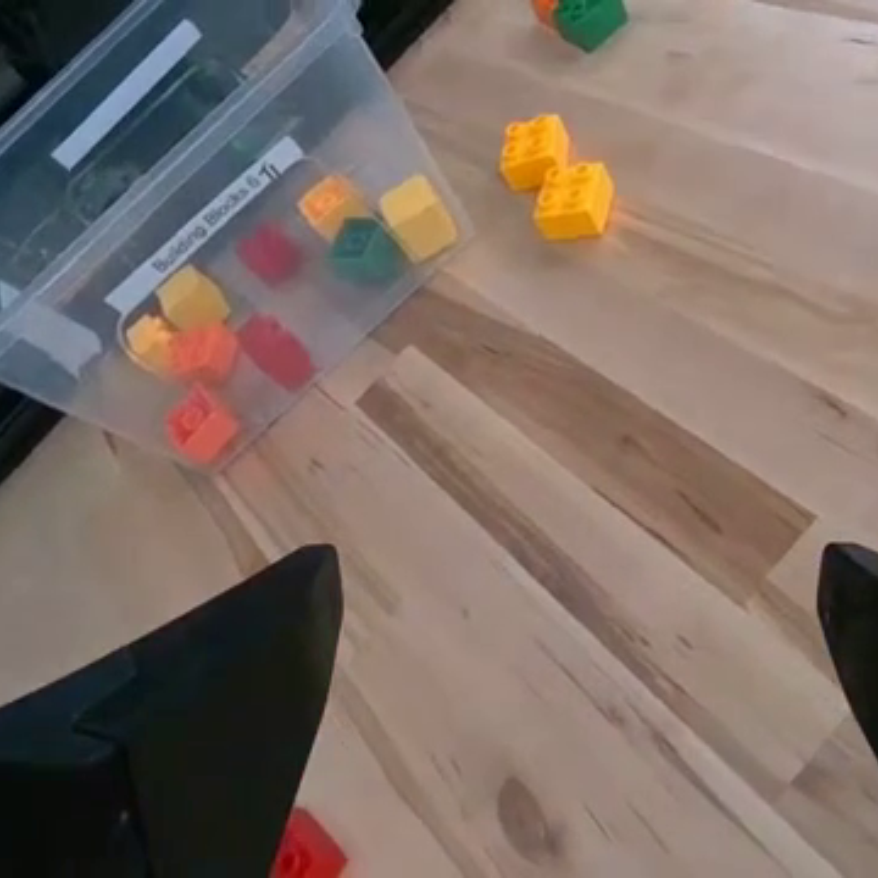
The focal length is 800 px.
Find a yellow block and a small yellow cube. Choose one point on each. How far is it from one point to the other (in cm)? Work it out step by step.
Yellow block: pixel (579, 186), depth ≈ 39.8 cm
Small yellow cube: pixel (415, 215), depth ≈ 41.0 cm
Difference in the image plane ≈ 8.4 cm
Depth difference = 41.0 − 39.8 = 1.2 cm
Distance = √(difference in the image plane² + depth difference²) = √(8.4² + 1.2²) = 8.5 cm
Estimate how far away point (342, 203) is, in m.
0.376
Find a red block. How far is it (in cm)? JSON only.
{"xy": [269, 342], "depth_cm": 41.0}
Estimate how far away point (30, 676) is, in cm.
44.8
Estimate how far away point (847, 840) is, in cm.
24.0
